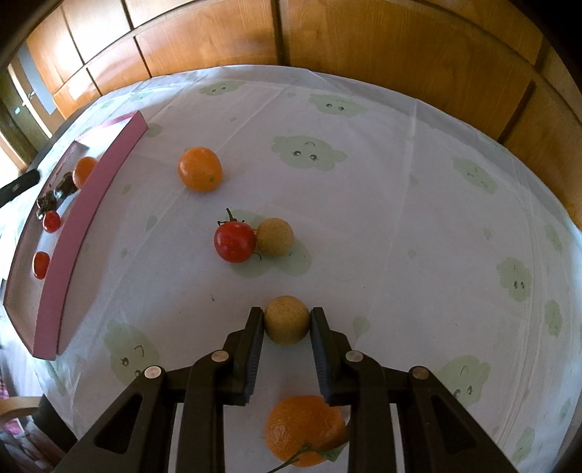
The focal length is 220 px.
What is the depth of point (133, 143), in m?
0.197
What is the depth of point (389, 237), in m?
0.143
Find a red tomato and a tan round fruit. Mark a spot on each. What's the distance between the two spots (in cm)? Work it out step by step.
Red tomato: at (235, 240), depth ~ 12.7 cm
Tan round fruit: at (286, 312), depth ~ 11.2 cm
Difference in the image plane ~ 4.8 cm
Depth difference = 12.7 - 11.2 = 1.5 cm
Total distance = sqrt(difference in the image plane**2 + depth difference**2) = sqrt(4.8**2 + 1.5**2) = 5.0 cm
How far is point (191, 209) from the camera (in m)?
0.160
